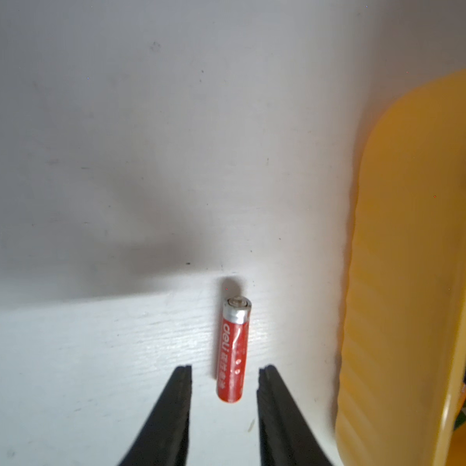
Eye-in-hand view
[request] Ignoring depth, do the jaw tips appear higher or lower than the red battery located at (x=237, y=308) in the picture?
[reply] lower
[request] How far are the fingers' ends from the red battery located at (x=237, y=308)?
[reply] 3 cm
